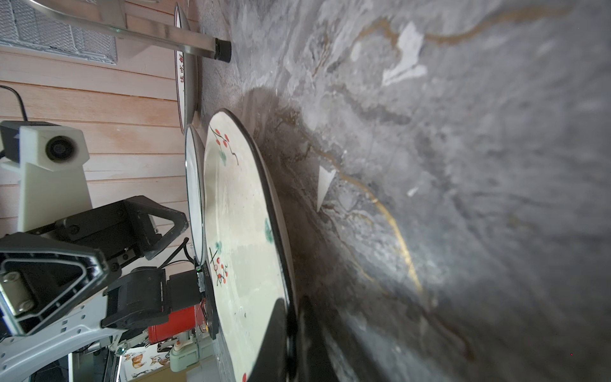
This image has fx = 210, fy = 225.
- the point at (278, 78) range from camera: 120mm
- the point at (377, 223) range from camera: 69mm
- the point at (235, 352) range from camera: 186mm
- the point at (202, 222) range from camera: 240mm
